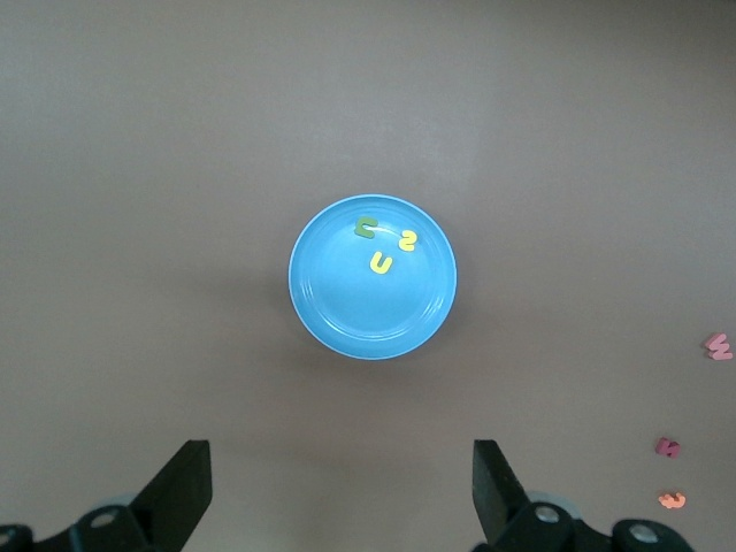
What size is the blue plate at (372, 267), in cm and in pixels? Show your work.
Actual size ~ 19.7 cm
Edge pixels: (289, 277), (455, 277)
Apparent size = 455 - 289 = 166 px
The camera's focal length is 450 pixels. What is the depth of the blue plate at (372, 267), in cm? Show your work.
Distance from the camera = focal length * actual size / apparent size = 450 * 19.7 / 166 = 53.4 cm
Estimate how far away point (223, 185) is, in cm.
53.3
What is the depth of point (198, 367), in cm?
57.2
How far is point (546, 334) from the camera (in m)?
0.563
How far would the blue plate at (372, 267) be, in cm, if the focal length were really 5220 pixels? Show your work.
Distance from the camera = focal length * actual size / apparent size = 5220 * 19.7 / 166 = 619.5 cm
